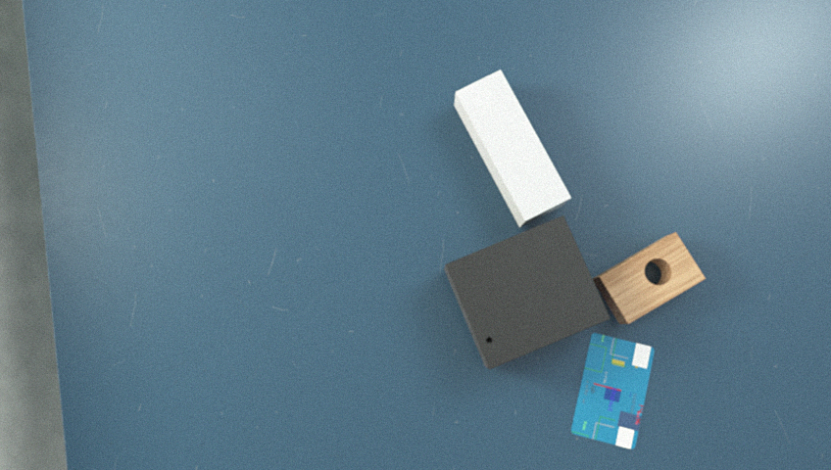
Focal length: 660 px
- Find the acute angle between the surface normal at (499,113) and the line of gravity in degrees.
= 0
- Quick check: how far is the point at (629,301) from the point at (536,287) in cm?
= 8.3
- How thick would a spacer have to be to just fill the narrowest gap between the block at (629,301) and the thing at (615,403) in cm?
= 1.2
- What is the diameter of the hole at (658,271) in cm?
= 2.2
